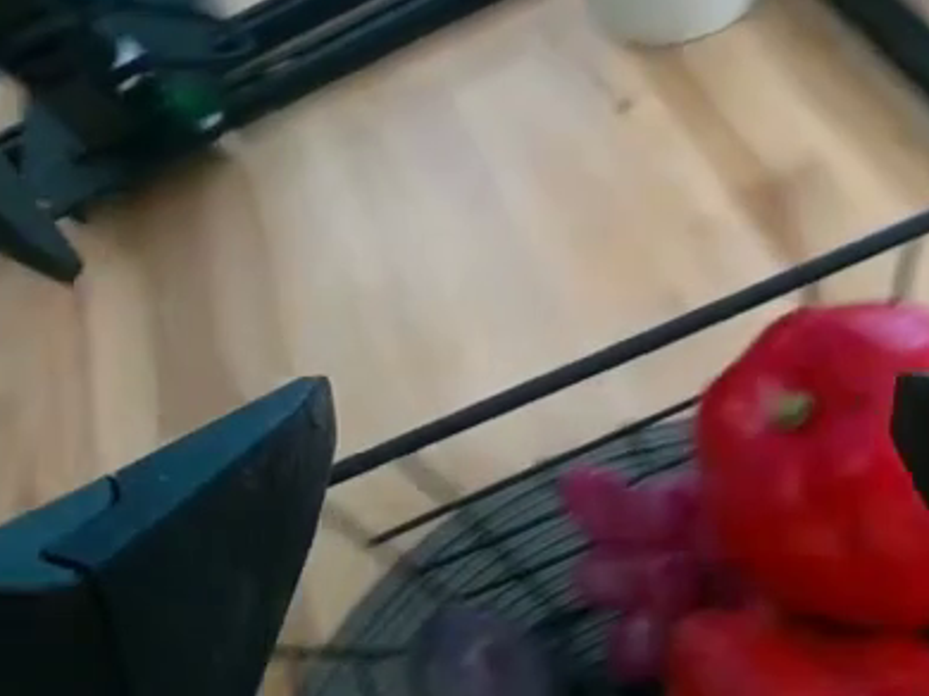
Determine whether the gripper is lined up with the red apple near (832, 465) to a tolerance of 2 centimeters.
no
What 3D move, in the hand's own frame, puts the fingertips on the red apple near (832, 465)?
right by 4.5 centimeters, down by 3.0 centimeters and forward by 2.8 centimeters
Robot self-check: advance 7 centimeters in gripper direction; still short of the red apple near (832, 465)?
no
